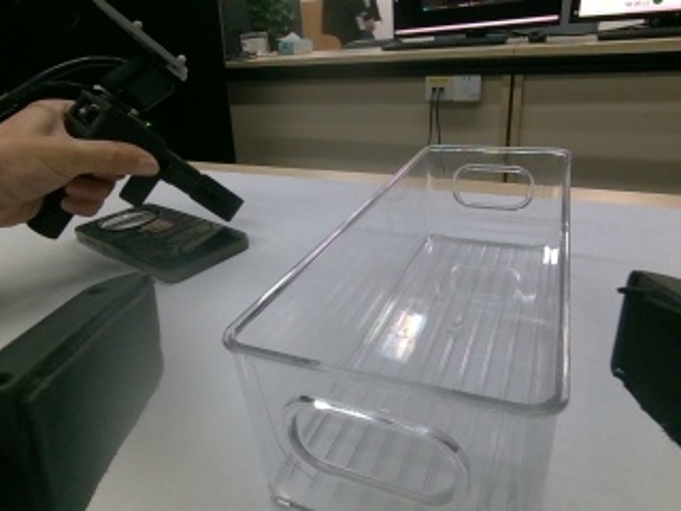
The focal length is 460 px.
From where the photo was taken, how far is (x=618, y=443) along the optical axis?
0.187m

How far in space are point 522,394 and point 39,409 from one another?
206 millimetres

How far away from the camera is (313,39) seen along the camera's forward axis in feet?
7.264

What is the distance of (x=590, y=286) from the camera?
29.1cm

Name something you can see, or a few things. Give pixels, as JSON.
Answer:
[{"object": "clear bin", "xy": [426, 309]}]

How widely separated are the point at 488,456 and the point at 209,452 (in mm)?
125

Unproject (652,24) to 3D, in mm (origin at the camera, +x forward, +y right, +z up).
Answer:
(1429, 979, 725)

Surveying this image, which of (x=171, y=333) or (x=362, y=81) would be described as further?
(x=362, y=81)

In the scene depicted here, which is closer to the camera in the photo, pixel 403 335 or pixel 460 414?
pixel 460 414

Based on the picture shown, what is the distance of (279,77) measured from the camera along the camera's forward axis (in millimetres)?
1300

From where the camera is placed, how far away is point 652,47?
0.948 meters

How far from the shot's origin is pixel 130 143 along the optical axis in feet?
1.073

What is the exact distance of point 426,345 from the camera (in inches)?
9.90

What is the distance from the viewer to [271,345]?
168 millimetres

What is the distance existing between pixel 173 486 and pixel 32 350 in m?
0.148

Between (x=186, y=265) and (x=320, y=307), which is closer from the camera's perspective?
(x=320, y=307)

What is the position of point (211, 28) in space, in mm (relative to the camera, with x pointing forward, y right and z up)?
(1338, -373, 658)

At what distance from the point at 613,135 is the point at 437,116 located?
1.719 feet
